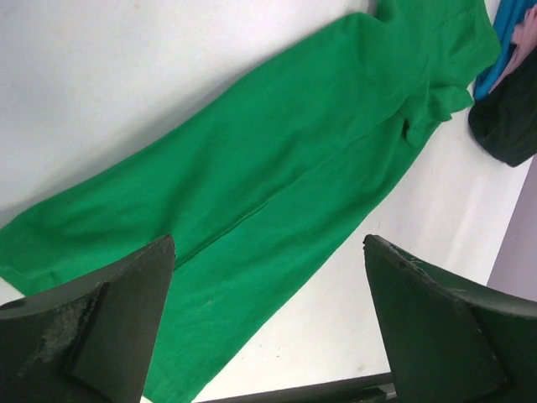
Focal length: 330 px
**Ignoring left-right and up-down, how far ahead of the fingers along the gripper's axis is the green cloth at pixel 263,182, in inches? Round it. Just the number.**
5

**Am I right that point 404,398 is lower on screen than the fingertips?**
yes

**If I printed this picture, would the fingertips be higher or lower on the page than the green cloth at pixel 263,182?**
lower

